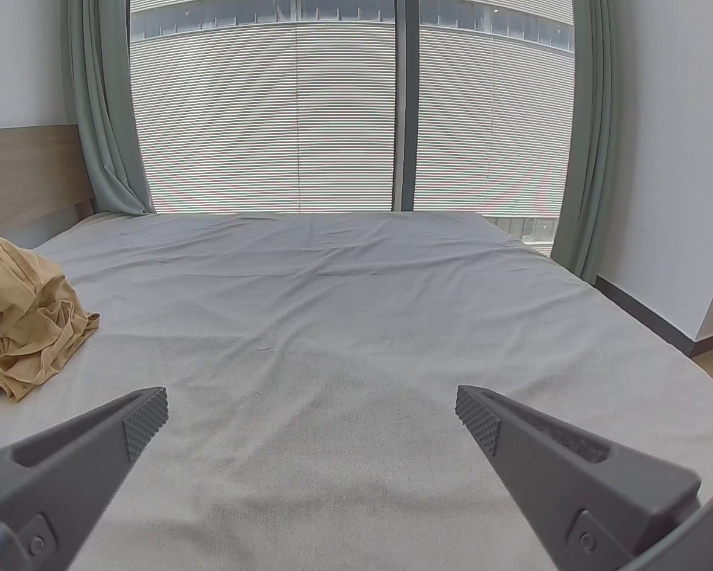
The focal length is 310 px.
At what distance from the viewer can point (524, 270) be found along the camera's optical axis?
2.947ft

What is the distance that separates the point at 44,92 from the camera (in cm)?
80.4

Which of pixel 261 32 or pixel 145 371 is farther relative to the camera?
pixel 261 32

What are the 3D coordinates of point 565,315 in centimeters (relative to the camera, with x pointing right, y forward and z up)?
(48.5, 67.1, -8.2)

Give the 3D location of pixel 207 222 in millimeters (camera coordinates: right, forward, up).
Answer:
(-632, 1215, 256)

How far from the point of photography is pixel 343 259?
0.919 meters

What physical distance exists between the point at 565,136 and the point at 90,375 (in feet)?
6.896

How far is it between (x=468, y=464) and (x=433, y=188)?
1.334 metres

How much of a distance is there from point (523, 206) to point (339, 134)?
3.444 ft

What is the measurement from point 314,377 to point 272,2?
1.579 metres

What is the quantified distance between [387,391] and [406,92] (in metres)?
1.289

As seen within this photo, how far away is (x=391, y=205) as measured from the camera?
1.605 meters

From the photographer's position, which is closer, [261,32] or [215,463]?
[215,463]

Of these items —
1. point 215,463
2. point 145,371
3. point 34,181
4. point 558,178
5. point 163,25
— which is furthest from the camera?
point 558,178

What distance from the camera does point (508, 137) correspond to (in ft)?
4.606

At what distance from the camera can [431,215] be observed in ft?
4.668

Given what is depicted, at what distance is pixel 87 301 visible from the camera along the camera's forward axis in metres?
0.592

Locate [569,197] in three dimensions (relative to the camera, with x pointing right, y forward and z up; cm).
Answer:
(112.1, 144.5, 40.9)

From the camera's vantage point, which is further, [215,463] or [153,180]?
[153,180]

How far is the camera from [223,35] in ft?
3.541

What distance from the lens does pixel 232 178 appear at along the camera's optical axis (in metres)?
1.392

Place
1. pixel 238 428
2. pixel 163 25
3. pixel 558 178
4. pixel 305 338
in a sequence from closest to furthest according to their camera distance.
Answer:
1. pixel 238 428
2. pixel 305 338
3. pixel 163 25
4. pixel 558 178

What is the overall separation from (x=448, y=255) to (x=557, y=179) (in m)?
1.093
